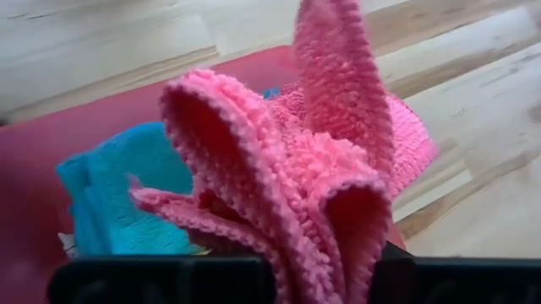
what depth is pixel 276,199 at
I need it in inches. 2.6 in
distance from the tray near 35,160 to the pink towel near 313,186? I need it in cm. 19.7 cm
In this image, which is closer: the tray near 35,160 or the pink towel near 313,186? the pink towel
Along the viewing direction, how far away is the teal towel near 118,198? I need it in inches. 6.1 in
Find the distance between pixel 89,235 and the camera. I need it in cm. 15.8 cm
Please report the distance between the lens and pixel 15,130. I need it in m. 0.181 m
